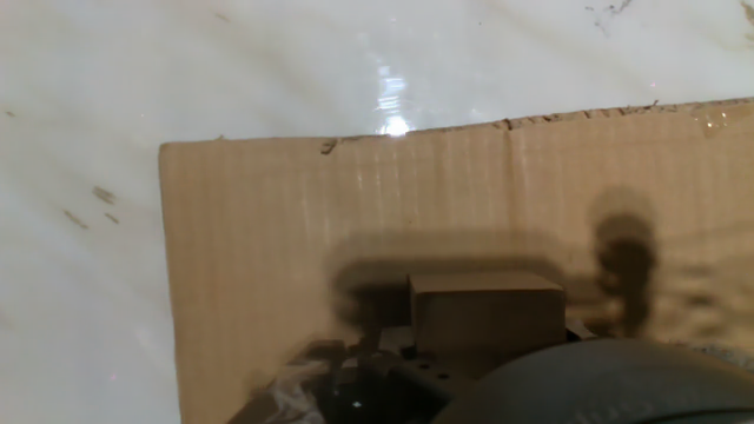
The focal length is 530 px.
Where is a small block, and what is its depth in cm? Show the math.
Position in the image: (485, 317)
Edges: (412, 318), (564, 313)
Span in pixels = √((564 - 412)² + (318 - 313)²) = 152 px
Real span ≈ 4.5 cm
Distance from the camera = focal length × real span / span in pixels = 530 × 4.5 / 152 = 15.7 cm
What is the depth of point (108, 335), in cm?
23.3
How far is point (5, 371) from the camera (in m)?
0.233
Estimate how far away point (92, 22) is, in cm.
23.3
